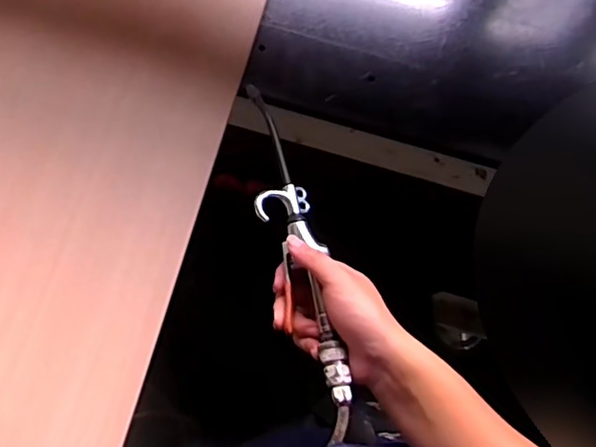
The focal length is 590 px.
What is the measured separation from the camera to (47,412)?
56.1 centimetres

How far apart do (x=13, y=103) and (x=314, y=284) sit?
412 mm

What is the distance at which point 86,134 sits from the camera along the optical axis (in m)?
0.645

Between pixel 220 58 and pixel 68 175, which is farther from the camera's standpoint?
pixel 220 58

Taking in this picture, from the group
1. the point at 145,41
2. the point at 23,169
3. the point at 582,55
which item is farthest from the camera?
the point at 582,55

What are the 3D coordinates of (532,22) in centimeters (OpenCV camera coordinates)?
(31.0, -27.0, 81.9)

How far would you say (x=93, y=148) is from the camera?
642 mm

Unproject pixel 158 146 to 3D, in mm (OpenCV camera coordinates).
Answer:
(-162, -89, 656)

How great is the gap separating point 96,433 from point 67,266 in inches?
6.79

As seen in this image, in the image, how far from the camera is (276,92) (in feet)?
2.389

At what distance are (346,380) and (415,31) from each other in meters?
0.492

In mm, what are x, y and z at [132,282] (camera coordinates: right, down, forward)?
(-175, 62, 604)

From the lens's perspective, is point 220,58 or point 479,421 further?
point 220,58

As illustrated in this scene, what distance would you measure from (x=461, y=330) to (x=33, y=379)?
3.920 feet

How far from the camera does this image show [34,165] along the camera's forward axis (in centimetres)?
62.9

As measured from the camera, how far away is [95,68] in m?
0.669

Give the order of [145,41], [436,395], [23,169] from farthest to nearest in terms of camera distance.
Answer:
[145,41]
[23,169]
[436,395]

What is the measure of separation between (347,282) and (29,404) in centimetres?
34.0

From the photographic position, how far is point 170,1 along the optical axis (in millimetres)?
715

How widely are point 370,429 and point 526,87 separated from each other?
47.7 cm

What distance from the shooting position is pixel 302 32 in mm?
760

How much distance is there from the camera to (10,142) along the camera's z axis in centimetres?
63.2

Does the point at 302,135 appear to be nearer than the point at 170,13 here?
No
